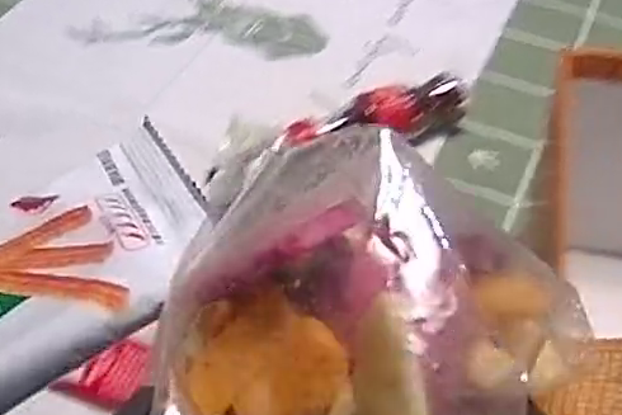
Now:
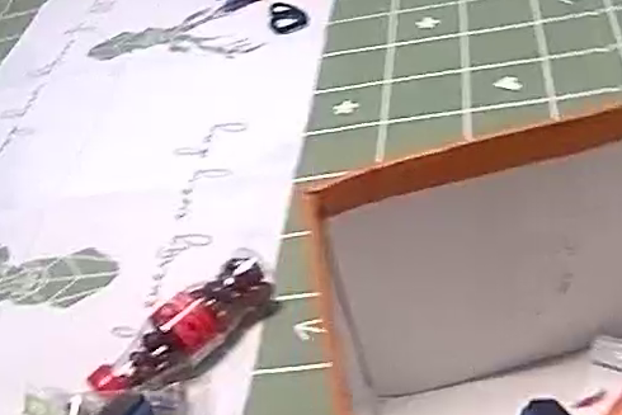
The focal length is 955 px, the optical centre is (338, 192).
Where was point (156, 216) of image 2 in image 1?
[372, 12]
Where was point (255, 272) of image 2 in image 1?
[456, 94]
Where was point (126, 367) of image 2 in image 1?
[324, 129]
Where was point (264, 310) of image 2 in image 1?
[449, 129]
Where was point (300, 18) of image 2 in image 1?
out of view
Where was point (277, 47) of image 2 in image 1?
out of view
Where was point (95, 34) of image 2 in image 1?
out of view
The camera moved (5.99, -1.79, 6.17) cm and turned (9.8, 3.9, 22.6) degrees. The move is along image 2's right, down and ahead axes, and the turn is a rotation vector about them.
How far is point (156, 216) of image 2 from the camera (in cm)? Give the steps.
Same point in image 1: (372, 12)
Lens distortion: small
Corrected for the turn = (372, 12) rotated by (-9.8, -3.9, -22.6) degrees = (269, 187)
Disparity in x = 269 - 156 = 113 px
Pixels from centre = 269 - 338 = -69 px
Depth = (focal length × move right - pixels from centre × move ahead) / disparity = (955 × 5.99 - (-69) × 6.17) / 113 = (5720.45 - (-425.73)) / 113 = 6146.18 / 113 = 54.4 cm
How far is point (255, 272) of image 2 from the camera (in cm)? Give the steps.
Same point in image 1: (456, 94)
Lens distortion: small
Corrected for the turn = (456, 94) rotated by (-9.8, -3.9, -22.6) degrees = (377, 229)
Disparity in x = 377 - 255 = 122 px
Pixels from centre = 377 - 338 = 39 px
Depth = (focal length × move right - pixels from centre × move ahead) / disparity = (955 × 5.99 - 39 × 6.17) / 122 = (5720.45 - 240.63) / 122 = 5479.82 / 122 = 44.9 cm
